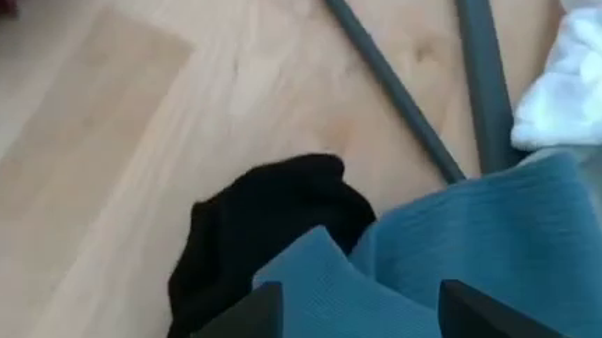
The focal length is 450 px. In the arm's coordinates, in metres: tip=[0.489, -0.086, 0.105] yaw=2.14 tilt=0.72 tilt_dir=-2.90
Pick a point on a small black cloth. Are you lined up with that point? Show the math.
Small black cloth: pixel (264, 226)
Spot straight below the gripper: (298, 321)
Offset right in the image: about -0.012 m
Offset up in the image: about 0.039 m
Image right, in the arm's axes = (cos(yaw), sin(yaw)) = (cos(2.14), sin(2.14)) = (-0.539, 0.842)
Image up, in the arm's axes = (-sin(yaw), cos(yaw)) = (-0.842, -0.539)
Move = offset right * image right + offset up * image up = -0.012 * (-0.539, 0.842) + 0.039 * (-0.842, -0.539) = (-0.026, -0.031) m
New position = tip + move = (0.489, -0.086) + (-0.026, -0.031) = (0.463, -0.117) m
Distance to move = sqrt((-0.026)^2 + (-0.031)^2) = 0.040 m
Lined up (within 0.02 m)? 0.040 >= 0.02, so no
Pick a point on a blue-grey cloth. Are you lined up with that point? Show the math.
Blue-grey cloth: pixel (495, 242)
Spot straight below the gripper: (298, 321)
Offset right in the image: about 0.090 m
Offset up in the image: about 0.036 m
Image right, in the arm's axes = (cos(yaw), sin(yaw)) = (cos(2.14), sin(2.14)) = (-0.539, 0.842)
Image up, in the arm's axes = (-sin(yaw), cos(yaw)) = (-0.842, -0.539)
Move = offset right * image right + offset up * image up = 0.090 * (-0.539, 0.842) + 0.036 * (-0.842, -0.539) = (-0.079, 0.056) m
New position = tip + move = (0.489, -0.086) + (-0.079, 0.056) = (0.410, -0.030) m
Distance to move = sqrt((-0.079)^2 + 0.056^2) = 0.097 m
Lined up (within 0.02 m)? 0.097 >= 0.02, so no
